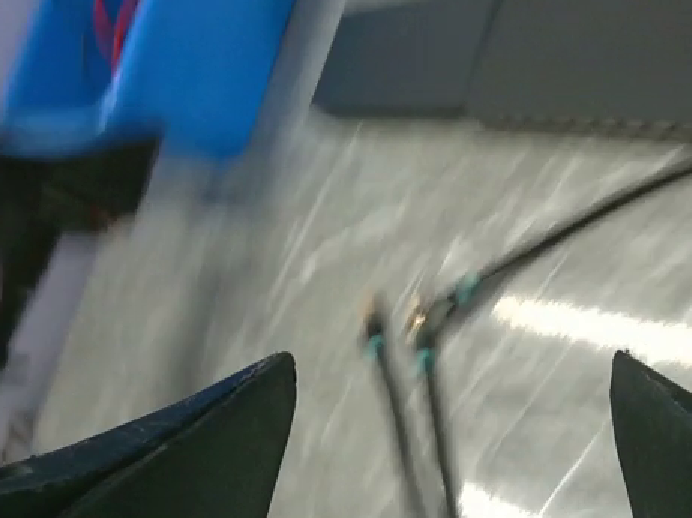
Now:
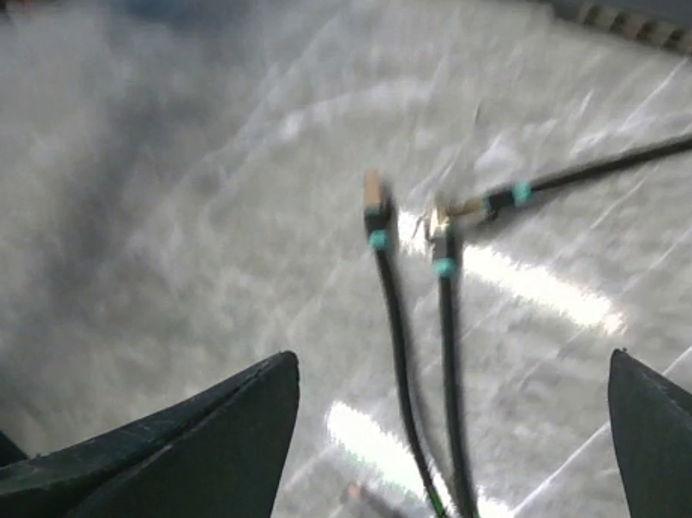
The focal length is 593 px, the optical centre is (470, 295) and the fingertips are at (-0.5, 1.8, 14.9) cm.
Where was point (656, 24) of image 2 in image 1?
[554, 117]
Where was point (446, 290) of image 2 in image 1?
[430, 376]
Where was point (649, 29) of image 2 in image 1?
[552, 122]
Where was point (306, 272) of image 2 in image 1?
[333, 378]
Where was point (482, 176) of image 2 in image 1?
[449, 272]
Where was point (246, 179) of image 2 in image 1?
[285, 313]
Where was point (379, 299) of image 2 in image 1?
[383, 394]
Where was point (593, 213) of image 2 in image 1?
[536, 285]
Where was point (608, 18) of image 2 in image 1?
[518, 122]
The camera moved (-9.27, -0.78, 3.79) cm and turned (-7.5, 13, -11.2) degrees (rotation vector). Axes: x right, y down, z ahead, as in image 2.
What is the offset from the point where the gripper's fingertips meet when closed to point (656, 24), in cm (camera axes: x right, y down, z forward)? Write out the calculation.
In image 1: (554, 117)
Lens distortion: small
Corrected for the turn = (554, 117) rotated by (7.5, -13, 11.2) degrees = (462, 39)
Disparity in x = 462 - 656 = -194 px
Pixels from centre = 462 - 470 = -8 px
Depth = (focal length * move right - pixels from centre * move ahead) / disparity = (593 * (-9.27) - (-8) * 3.79) / (-194) = (-5497.11 - (-30.32)) / (-194) = -5466.79 / (-194) = 28.2 cm
Right of the camera: about 9.0 cm
Down from the camera: about -13.0 cm
Offset = (right, down, depth) - fingertips = (9.0, -13.0, 28.2) - (-0.5, 1.8, 14.9) = (9.5, -14.8, 13.3) cm
Would closing now pinch that exact spot? no
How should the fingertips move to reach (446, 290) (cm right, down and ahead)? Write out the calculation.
In image 1: (430, 376)
Lens distortion: small
Corrected for the turn = (430, 376) rotated by (7.5, -13, 11.2) degrees = (284, 277)
Disparity in x = 284 - 446 = -162 px
Pixels from centre = 284 - 470 = -186 px
Depth = (focal length * move right - pixels from centre * move ahead) / disparity = (593 * (-9.27) - (-186) * 3.79) / (-162) = (-5497.11 - (-704.94)) / (-162) = -4792.17 / (-162) = 29.6 cm
Right of the camera = (x - centre x) * depth / focal length = (446 - 470) * 29.6 / 593 = -1.2 cm
Down from the camera = (y - centre y) * depth / focal length = (290 - 295) * 29.6 / 593 = -0.2 cm
Offset = (right, down, depth) - fingertips = (-1.2, -0.2, 29.6) - (-0.5, 1.8, 14.9) = (-0.7, -2.0, 14.7) cm
Would closing now pinch that exact spot? no
